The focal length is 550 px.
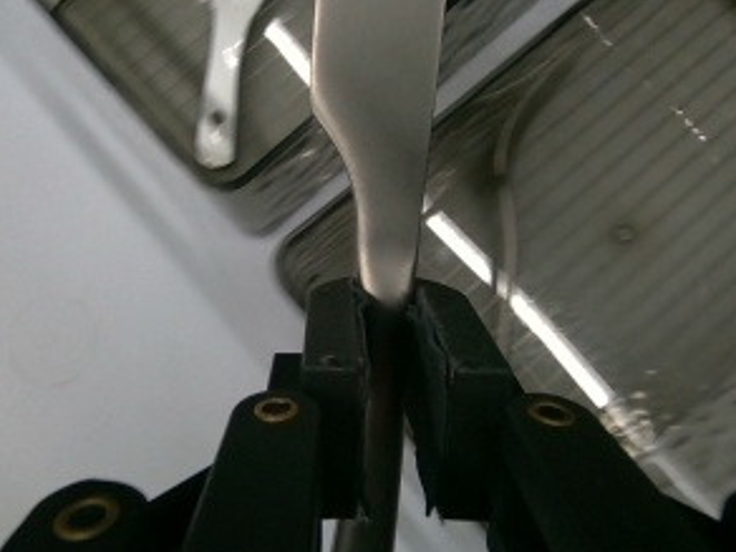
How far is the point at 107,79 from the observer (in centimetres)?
24.3

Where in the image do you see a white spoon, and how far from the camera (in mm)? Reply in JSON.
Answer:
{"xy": [228, 66], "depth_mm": 231}

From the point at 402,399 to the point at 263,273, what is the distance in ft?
0.494

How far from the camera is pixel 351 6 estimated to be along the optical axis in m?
0.088

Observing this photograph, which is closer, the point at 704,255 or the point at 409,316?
the point at 409,316

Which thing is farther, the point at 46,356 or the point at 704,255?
the point at 704,255

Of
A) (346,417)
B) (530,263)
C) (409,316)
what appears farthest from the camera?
(530,263)

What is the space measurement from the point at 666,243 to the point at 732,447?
86 mm

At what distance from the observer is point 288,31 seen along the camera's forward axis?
25.1 cm

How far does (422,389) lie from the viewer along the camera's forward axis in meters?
0.085

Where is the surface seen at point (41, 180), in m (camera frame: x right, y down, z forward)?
(-0.147, -0.043, 0.235)

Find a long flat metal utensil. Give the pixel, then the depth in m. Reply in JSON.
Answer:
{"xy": [379, 107], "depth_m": 0.092}

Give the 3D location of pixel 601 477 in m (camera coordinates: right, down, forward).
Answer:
(0.024, 0.021, 0.058)

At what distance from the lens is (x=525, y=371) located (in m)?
0.237

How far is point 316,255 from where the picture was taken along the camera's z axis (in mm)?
236

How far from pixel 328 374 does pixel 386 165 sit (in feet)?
0.133

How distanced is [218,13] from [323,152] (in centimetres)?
7.6

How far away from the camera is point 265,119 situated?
24.4cm

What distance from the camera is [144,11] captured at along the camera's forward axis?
0.249 meters
